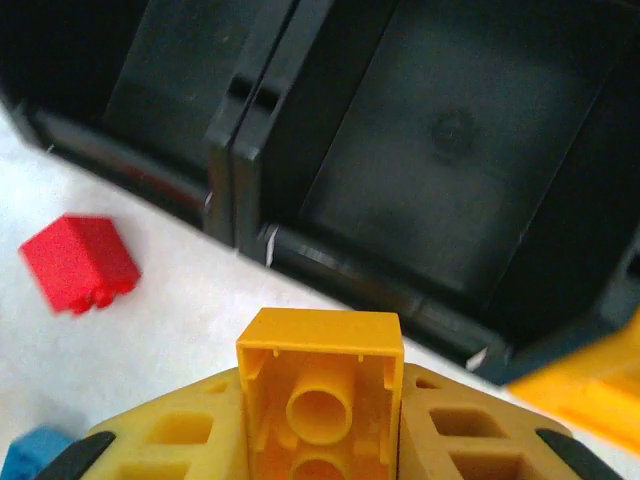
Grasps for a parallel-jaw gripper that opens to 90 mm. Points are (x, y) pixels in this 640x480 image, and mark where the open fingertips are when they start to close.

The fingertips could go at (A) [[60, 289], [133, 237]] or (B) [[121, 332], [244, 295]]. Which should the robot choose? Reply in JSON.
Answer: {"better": "A", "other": "misses"}

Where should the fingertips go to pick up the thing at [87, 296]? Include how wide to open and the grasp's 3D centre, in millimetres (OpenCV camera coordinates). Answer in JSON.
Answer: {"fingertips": [[36, 224], [122, 333]], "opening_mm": 78, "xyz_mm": [-128, 20, 211]}

